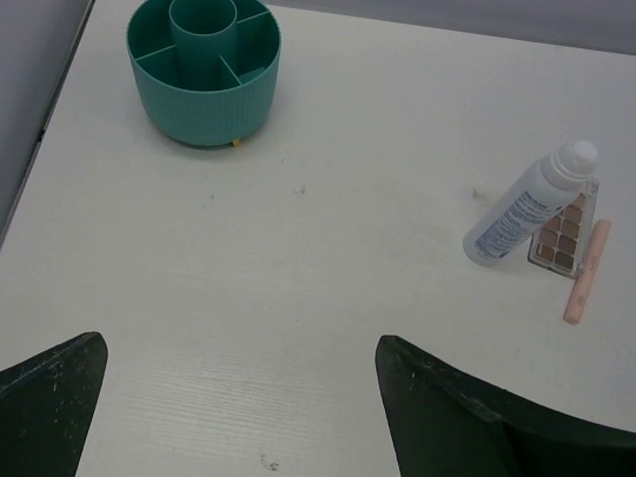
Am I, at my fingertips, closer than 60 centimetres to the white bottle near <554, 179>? yep
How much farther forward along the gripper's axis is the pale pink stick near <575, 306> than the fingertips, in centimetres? 18.8
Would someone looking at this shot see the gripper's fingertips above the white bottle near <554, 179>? nope
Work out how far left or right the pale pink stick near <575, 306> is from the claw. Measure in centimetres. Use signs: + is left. -31.3
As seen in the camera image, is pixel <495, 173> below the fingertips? nope
